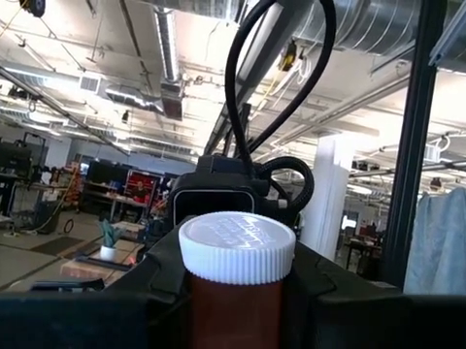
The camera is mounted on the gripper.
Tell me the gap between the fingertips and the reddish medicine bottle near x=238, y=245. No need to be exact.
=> 4cm
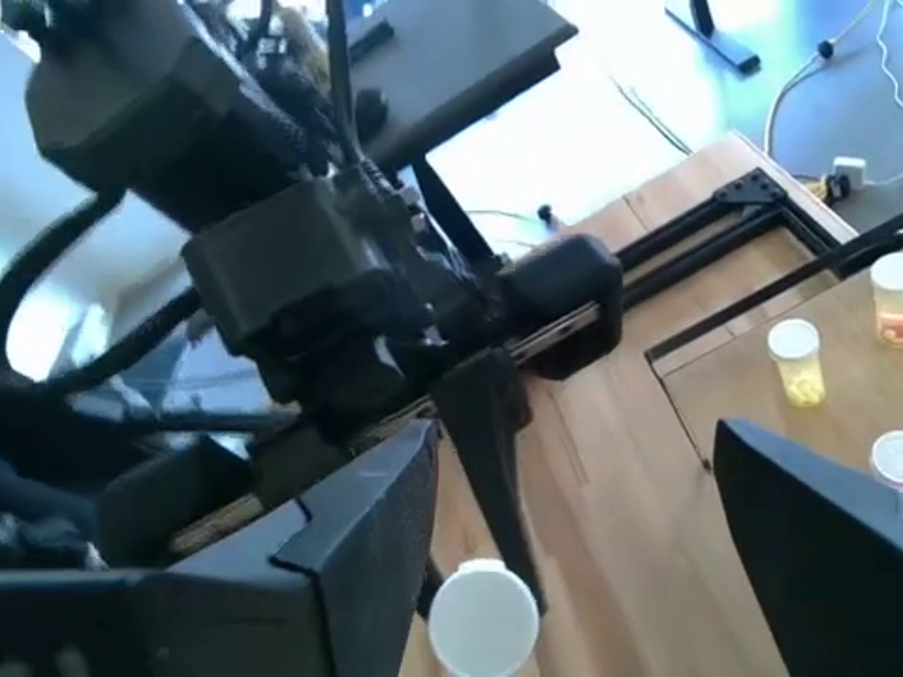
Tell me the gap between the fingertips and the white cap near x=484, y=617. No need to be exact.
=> 6cm
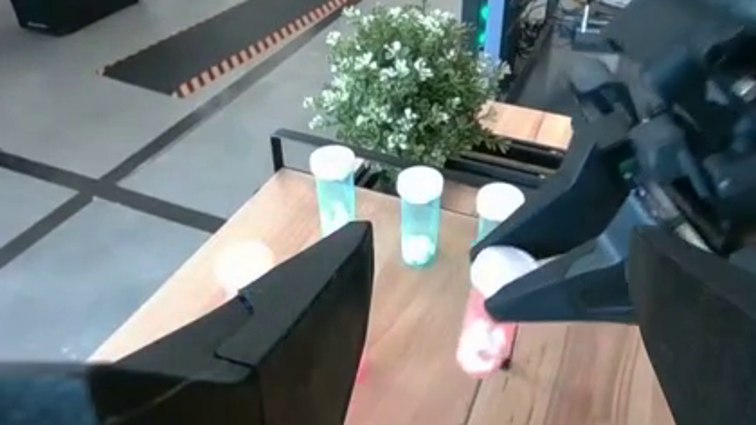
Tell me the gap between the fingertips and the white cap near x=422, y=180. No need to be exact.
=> 24cm
